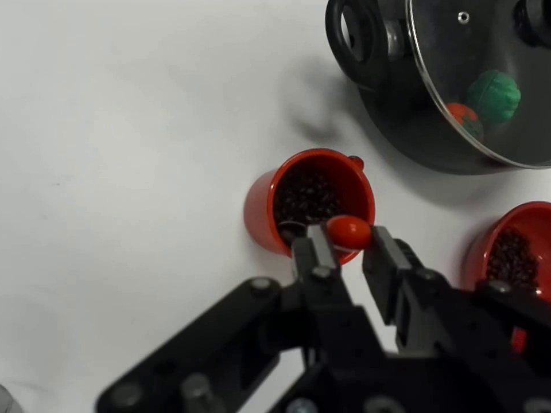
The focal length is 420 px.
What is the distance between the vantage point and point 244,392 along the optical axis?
112 millimetres

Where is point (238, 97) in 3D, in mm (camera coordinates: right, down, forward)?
(-34, -101, 387)

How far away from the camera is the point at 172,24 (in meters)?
0.368

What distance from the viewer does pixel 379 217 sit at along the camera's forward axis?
43.5 cm

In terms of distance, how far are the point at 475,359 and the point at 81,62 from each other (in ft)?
1.166

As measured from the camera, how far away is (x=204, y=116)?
0.375 m

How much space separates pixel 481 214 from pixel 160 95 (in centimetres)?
37.1

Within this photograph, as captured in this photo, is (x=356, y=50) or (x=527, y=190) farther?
(x=527, y=190)

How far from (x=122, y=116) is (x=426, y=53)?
9.82 inches

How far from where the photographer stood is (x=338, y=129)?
0.423 meters

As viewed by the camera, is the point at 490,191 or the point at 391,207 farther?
the point at 490,191

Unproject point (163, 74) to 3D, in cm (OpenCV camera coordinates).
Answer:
(-9.7, -11.5, 36.4)

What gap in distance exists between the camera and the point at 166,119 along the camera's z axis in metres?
0.363

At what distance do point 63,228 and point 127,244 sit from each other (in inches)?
1.95

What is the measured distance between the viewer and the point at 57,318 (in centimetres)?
32.9

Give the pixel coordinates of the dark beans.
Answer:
(307, 198)

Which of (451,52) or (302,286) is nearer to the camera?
(302,286)

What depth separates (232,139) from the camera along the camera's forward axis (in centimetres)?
38.3
